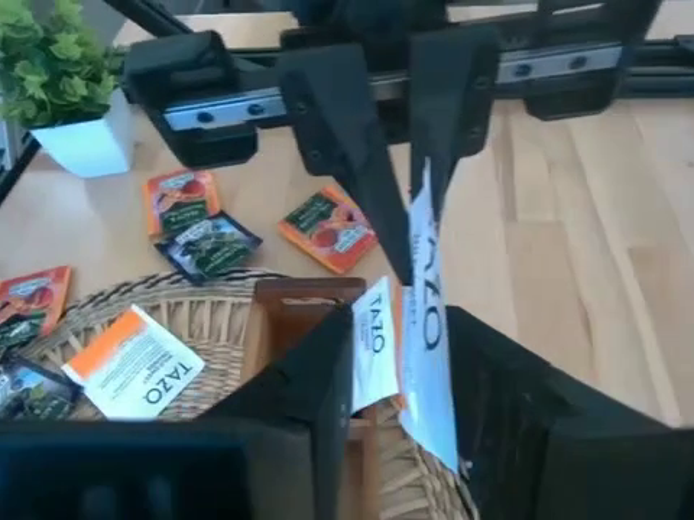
Question: If you stretched a string from the spot at pixel x=239, y=328 straight to the spot at pixel x=2, y=288, how long would it be in mm? Format: JSON
Answer: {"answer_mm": 213}

Question: Which one is more distant from the lens: the spot at pixel x=350, y=158 or the spot at pixel x=239, y=328? Format: JSON
Answer: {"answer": "spot at pixel x=239, y=328"}

Question: distance from camera to the spot at pixel x=2, y=288 in mm? Format: JSON
Answer: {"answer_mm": 394}

Question: Where along the depth axis is the spot at pixel x=275, y=116, counting from the camera in mm? Format: JSON
Answer: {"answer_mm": 193}

Question: Find the real distance, not the image one, between the spot at pixel x=275, y=116 and the spot at pixel x=350, y=158. (Unit: mm) Format: JSON
Answer: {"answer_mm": 57}

Question: Give me the range from the camera to the spot at pixel x=22, y=386. (Unit: mm) Format: JSON
Answer: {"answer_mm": 331}

Question: Are the camera and the spot at pixel x=509, y=135 separated by more than 800 mm? Format: JSON
Answer: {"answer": false}

